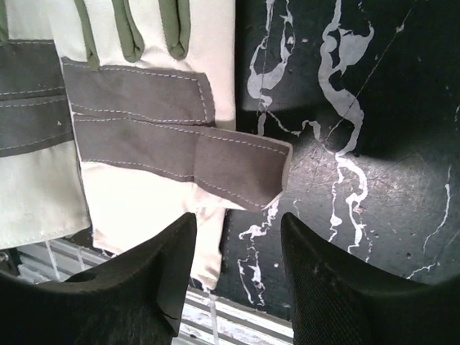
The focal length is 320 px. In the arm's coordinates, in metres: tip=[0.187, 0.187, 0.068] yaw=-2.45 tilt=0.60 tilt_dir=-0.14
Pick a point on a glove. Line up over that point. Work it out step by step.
Glove: at (146, 43)
Spot straight below the gripper: (257, 198)
Error right in the picture: about -0.085 m
Error up in the picture: about 0.072 m
Picture right, in the arm's axes = (cos(yaw), sin(yaw)) = (cos(-2.45), sin(-2.45)) = (-0.770, -0.638)
Picture up, in the arm's axes = (-sin(yaw), cos(yaw)) = (0.638, -0.770)
Move = error right * picture right + error up * picture up = -0.085 * (-0.770, -0.638) + 0.072 * (0.638, -0.770) = (0.111, -0.001) m
Target = tip + move = (0.187, 0.187) + (0.111, -0.001) = (0.298, 0.186) m
Distance to move = sqrt(0.111^2 + (-0.001)^2) = 0.111 m
Lined up before moving (within 0.02 m)? 0.111 >= 0.02, so no
